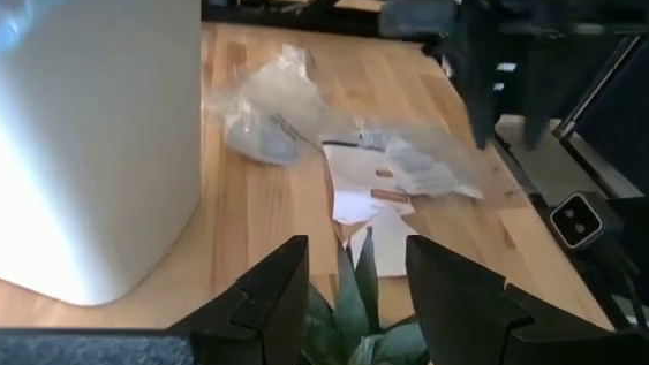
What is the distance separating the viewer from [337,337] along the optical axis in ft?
0.599

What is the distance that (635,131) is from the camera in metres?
1.770

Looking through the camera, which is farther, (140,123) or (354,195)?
(354,195)

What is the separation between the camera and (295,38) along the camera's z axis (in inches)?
23.49

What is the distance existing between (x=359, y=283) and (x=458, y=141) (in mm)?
346

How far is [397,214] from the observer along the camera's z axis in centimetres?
37.4

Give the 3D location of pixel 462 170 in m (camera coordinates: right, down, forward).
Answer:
(0.163, -0.014, 0.440)

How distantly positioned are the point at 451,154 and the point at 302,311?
1.325 feet

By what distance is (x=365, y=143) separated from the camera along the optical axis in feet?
1.430

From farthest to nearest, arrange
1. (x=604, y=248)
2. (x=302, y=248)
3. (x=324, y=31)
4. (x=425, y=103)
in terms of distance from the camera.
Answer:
(x=324, y=31)
(x=425, y=103)
(x=604, y=248)
(x=302, y=248)

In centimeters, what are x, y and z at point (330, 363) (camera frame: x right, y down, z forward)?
(0.3, 8.6, 17.5)

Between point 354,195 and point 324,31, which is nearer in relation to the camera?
point 354,195

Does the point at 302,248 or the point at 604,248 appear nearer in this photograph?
the point at 302,248

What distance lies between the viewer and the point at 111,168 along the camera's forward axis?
0.641 feet

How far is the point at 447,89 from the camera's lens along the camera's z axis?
22.57 inches

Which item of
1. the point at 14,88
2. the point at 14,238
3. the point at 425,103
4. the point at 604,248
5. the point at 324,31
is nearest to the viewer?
the point at 14,88

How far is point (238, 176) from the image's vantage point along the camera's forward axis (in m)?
0.372

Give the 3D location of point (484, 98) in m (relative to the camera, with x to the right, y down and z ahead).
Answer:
(0.105, -0.055, 0.246)

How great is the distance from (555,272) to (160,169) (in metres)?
0.364

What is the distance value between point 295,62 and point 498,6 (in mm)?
342

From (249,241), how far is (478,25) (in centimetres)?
23.6

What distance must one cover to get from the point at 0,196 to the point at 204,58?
0.382 m

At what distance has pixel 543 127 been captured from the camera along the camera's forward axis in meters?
0.258
